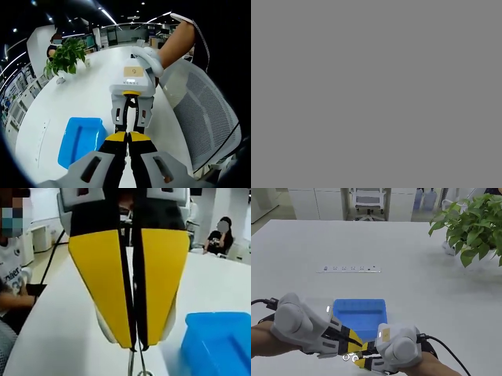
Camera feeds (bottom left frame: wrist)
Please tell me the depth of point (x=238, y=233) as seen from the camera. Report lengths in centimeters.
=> 343.0 centimeters
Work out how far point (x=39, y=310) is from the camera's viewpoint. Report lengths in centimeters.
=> 25.4 centimeters
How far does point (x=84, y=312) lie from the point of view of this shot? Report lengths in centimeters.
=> 25.2 centimeters
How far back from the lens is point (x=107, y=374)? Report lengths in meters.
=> 0.149 meters
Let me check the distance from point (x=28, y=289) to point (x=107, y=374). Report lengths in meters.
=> 0.864 meters
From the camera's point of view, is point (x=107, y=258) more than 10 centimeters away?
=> nope
